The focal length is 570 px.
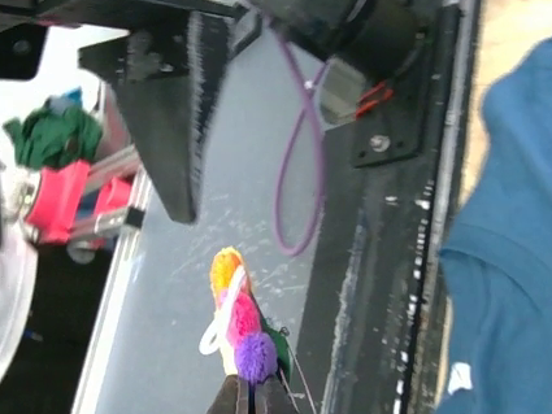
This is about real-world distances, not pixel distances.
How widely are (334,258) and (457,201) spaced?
0.376 feet

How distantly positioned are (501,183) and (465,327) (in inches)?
3.70

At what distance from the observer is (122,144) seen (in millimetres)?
1347

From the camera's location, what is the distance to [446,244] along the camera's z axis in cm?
37.0

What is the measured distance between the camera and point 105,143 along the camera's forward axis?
128.6 centimetres

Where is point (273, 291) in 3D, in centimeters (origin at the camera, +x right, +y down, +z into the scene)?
(-0.3, 7.8, 51.5)

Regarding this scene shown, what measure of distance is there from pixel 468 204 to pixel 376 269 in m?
0.088

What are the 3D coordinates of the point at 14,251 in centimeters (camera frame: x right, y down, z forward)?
(-44.7, 7.6, 94.7)

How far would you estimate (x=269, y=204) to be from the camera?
571 mm

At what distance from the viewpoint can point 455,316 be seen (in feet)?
1.173

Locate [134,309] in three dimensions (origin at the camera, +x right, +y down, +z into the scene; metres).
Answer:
(-0.191, 0.138, 0.746)

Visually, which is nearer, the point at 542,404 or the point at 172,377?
the point at 542,404

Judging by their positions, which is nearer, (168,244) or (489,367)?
(489,367)

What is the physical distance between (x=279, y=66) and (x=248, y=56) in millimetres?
88

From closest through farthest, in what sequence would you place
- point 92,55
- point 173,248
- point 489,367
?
point 92,55 → point 489,367 → point 173,248

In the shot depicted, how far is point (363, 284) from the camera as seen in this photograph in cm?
43.2

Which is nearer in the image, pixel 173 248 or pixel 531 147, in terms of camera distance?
pixel 531 147

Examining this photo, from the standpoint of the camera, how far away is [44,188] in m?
1.040

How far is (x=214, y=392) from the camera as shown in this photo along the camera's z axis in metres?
0.534

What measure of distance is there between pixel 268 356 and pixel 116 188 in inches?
32.25

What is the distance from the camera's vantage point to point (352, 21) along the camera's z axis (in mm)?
421

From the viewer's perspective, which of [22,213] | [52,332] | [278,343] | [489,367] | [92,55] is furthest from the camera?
[22,213]

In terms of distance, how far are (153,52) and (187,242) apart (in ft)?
1.564
